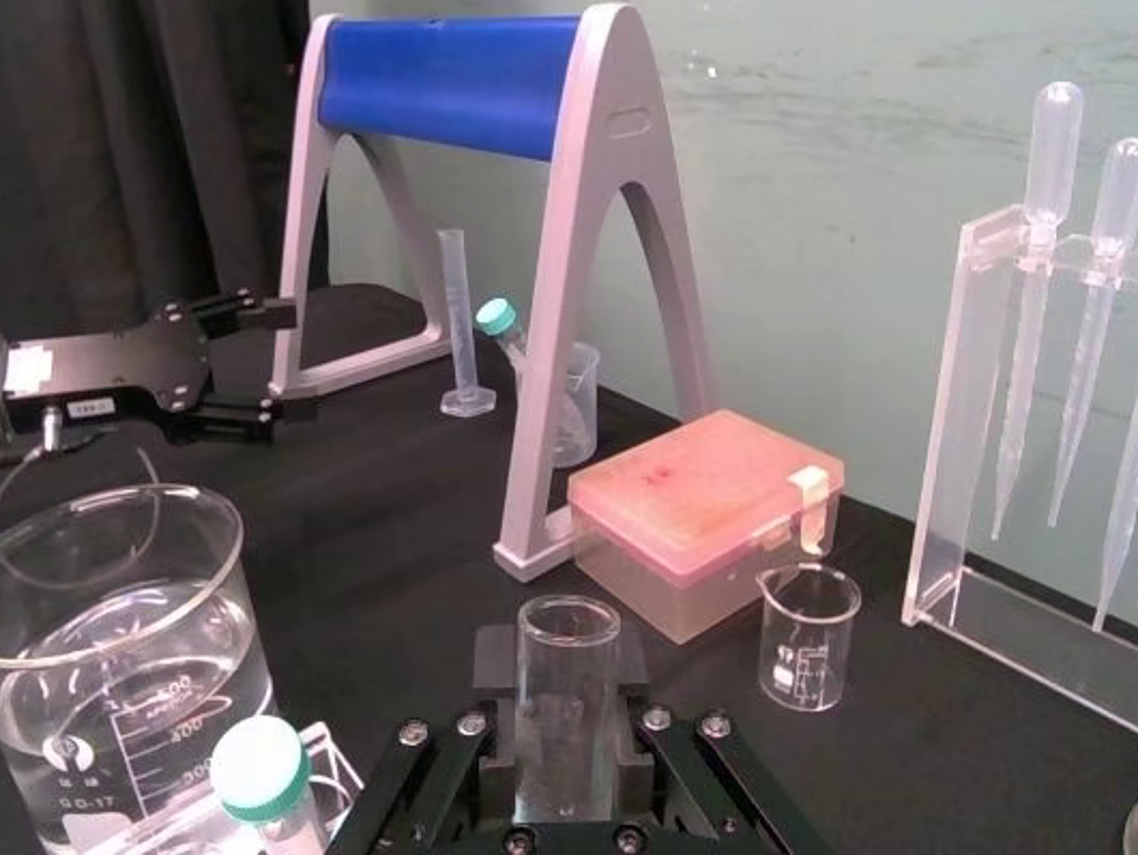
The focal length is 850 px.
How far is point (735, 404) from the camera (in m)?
0.901
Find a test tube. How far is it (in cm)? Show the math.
Location: (462, 402)
Edge pixels: (466, 267), (468, 415)
Apparent size = √((468 - 466)² + (415 - 267)²) = 148 px
Real size ≈ 10.8 cm
Distance = focal length × real size / apparent size = 850 × 10.8 / 148 = 62.0 cm
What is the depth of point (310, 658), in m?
0.399
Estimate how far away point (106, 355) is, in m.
0.430
